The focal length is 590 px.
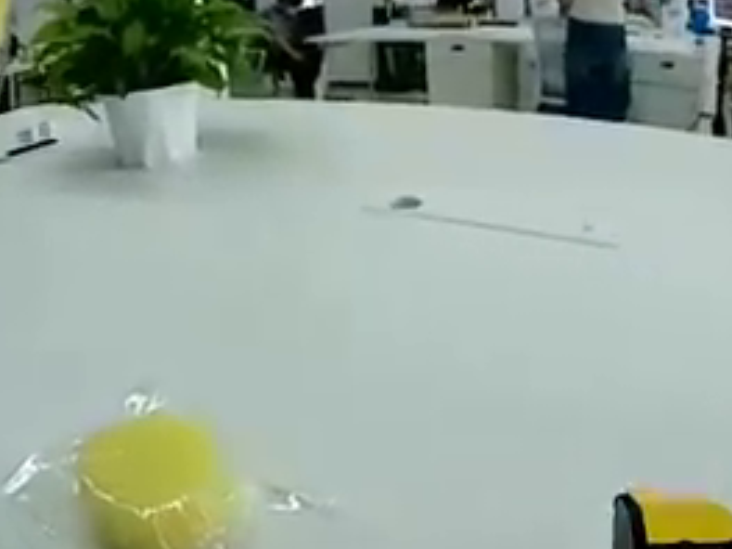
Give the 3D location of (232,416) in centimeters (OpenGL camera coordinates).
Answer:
(-8.2, -9.0, -35.6)

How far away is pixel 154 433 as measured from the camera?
280 mm

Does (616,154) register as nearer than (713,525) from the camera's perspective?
No

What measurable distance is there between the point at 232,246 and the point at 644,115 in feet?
9.441

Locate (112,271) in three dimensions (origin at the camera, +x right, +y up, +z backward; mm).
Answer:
(-251, 2, -546)

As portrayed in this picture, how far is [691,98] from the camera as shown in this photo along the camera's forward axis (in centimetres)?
268.2

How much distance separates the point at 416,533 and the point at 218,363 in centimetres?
20.0

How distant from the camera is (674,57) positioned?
262.6 centimetres

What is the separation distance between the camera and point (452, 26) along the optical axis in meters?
3.783

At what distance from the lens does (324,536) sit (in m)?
0.273

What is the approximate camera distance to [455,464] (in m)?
0.318

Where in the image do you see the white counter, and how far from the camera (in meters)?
[541, 399], 0.362 meters

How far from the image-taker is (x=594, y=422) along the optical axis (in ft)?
1.117

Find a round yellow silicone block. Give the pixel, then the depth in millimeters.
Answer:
(151, 491), 245 millimeters

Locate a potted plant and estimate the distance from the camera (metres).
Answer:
(148, 65), 0.781 metres

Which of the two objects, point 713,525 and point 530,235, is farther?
point 530,235

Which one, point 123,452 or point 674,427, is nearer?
point 123,452

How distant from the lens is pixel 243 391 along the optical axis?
37.9 centimetres

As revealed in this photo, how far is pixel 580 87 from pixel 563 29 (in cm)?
30.3

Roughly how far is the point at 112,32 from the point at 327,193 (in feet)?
1.318
